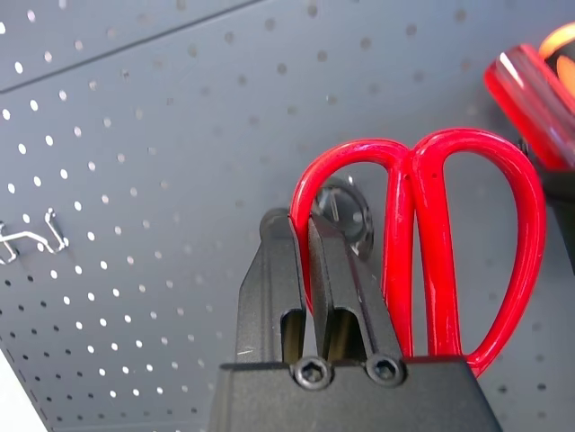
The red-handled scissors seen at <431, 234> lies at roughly 118 mm from the camera.
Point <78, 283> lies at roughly 277 mm from the camera.
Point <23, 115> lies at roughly 240 mm from the camera.
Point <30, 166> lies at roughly 253 mm from the camera.
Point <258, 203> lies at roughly 227 mm from the camera.
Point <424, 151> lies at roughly 118 mm from the camera.
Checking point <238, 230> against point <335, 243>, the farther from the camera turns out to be point <238, 230>.
